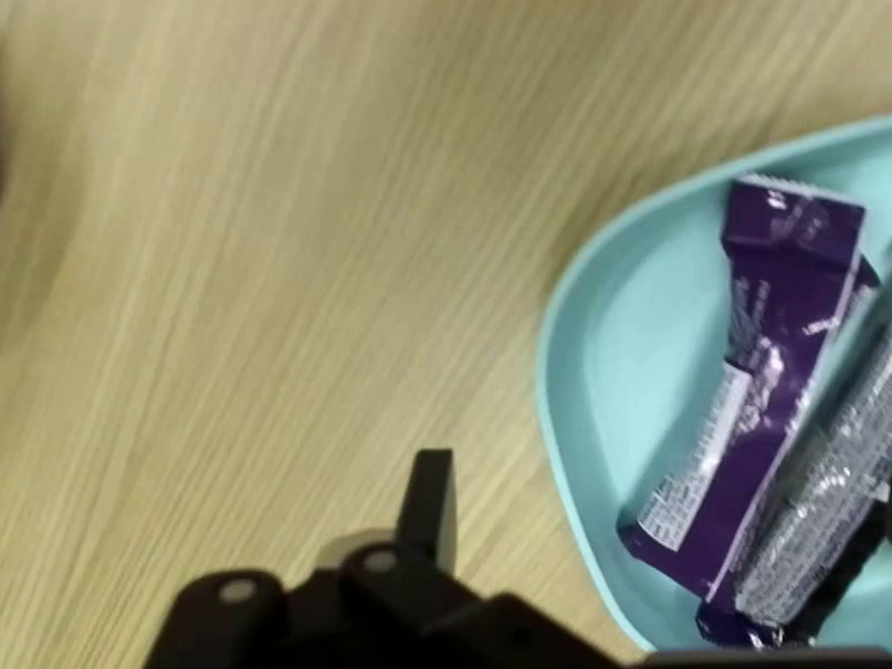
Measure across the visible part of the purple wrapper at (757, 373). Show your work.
Actual span ≈ 13.8 cm
Edges: (687, 588), (818, 192)
Apparent span = √((818 - 687)² + (588 - 192)²) = 417 px
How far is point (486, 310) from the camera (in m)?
0.281
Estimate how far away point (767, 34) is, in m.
0.245
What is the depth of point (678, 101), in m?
0.253
